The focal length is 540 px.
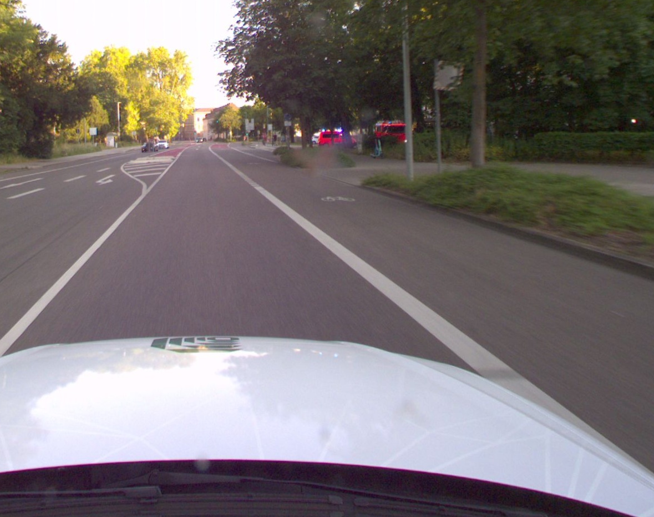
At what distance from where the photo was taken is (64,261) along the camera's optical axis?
6293mm

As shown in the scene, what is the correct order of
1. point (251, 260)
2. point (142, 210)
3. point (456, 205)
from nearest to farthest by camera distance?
point (251, 260) < point (142, 210) < point (456, 205)

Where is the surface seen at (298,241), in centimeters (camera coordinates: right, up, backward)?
(-45, 24, -812)

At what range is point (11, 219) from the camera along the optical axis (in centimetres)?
965

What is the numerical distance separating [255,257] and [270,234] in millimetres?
1626

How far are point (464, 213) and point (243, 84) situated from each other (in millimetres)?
21533

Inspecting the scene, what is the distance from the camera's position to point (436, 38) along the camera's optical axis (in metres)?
13.7

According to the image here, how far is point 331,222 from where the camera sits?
9.92 metres

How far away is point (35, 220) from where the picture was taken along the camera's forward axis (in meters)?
9.37

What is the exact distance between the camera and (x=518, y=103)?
1095 inches

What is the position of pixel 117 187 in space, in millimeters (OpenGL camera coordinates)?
(-6407, 1959, -15635)

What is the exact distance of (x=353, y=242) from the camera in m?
8.19

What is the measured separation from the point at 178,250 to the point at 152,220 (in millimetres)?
2939

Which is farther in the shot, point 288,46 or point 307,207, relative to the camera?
point 288,46

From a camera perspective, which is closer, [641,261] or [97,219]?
[641,261]

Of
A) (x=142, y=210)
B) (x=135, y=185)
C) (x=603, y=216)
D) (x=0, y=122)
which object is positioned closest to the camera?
(x=603, y=216)

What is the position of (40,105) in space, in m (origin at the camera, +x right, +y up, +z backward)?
(-22.43, 11.29, -37.59)

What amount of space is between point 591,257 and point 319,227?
11.8 ft

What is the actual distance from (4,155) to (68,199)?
2707 cm

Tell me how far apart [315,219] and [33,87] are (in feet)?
121

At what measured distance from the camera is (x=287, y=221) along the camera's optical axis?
9.67 meters

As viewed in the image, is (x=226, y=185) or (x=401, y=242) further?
(x=226, y=185)

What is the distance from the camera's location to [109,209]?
10.9 meters
